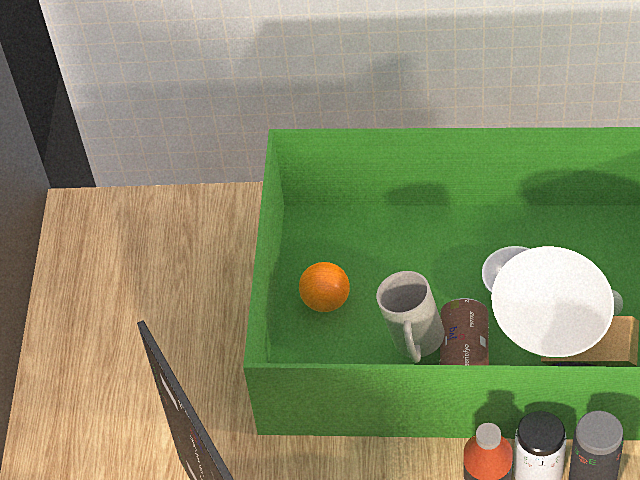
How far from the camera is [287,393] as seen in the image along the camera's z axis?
6.278ft

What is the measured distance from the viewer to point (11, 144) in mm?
2102

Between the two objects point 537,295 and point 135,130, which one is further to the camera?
point 135,130

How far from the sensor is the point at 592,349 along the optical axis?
194.2 centimetres

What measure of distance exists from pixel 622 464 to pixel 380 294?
385 mm

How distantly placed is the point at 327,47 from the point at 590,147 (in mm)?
531

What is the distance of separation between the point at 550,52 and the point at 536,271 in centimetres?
57.3

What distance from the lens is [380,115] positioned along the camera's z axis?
8.379 feet

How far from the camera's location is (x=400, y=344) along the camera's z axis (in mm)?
1988

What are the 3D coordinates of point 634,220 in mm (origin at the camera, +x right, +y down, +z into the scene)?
(460, -29, 2171)

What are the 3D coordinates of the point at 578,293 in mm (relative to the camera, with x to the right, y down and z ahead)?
(343, 71, 1971)

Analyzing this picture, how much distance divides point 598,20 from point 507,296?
61.7 cm

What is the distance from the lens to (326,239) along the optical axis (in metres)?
2.193

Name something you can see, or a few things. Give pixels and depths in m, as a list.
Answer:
- can [464,333]: 1.995 m
- bottle [487,455]: 1.805 m

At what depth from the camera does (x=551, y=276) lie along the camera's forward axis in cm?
198.0

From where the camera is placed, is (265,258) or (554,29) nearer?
(265,258)

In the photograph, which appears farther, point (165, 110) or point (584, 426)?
point (165, 110)

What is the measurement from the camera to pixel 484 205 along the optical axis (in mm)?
2208
